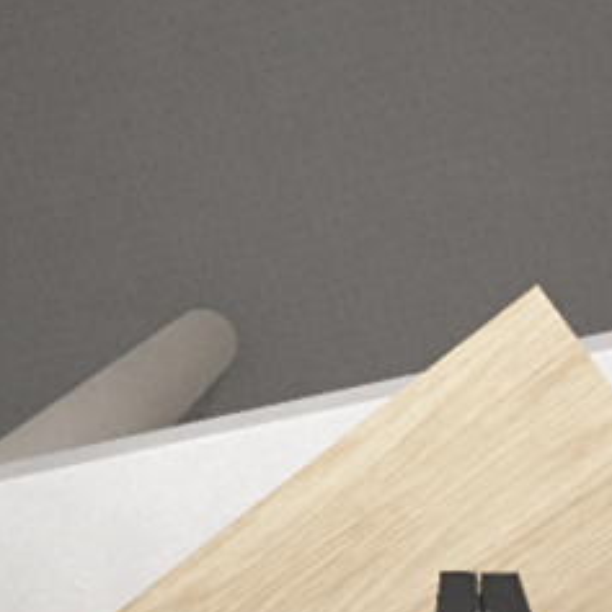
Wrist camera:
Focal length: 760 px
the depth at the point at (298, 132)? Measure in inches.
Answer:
40.8 in
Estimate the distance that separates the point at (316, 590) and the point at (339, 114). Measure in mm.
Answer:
792 mm
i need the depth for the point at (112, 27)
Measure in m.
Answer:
1.050 m
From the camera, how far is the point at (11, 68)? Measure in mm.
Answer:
1078 mm
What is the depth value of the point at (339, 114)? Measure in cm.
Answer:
102.5 cm
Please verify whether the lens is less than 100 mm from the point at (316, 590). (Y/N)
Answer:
N
